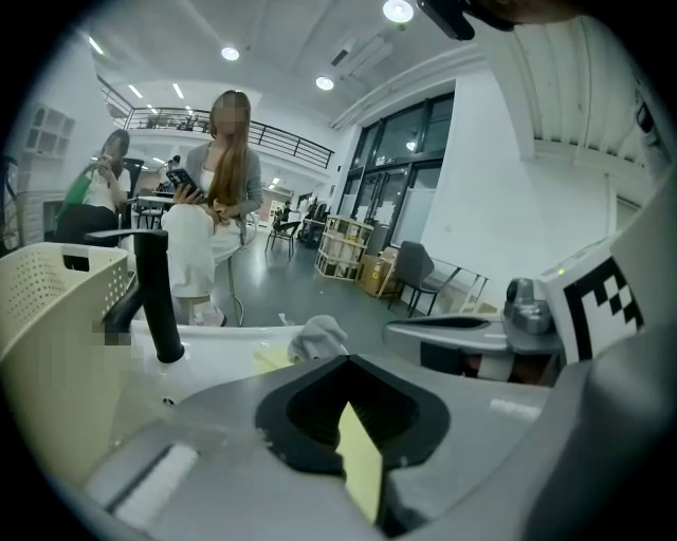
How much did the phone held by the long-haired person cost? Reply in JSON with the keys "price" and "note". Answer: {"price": null, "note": "The photo doesn't show what the phone cost."}
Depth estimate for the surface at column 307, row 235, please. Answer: Roughly 4.50 m
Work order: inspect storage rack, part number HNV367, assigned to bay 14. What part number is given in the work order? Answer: HNV367
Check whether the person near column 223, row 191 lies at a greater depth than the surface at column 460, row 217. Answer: No
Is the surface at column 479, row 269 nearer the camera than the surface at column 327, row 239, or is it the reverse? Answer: The surface at column 479, row 269
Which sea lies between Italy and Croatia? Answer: The Adriatic Sea
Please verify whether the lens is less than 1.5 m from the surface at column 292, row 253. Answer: No
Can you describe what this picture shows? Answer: A fisheye view over a grey and white surface looks out into a bright indoor space with people sitting, chairs, tall windows and an upper level with a railing.
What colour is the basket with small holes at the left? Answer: Cream or pale yellow
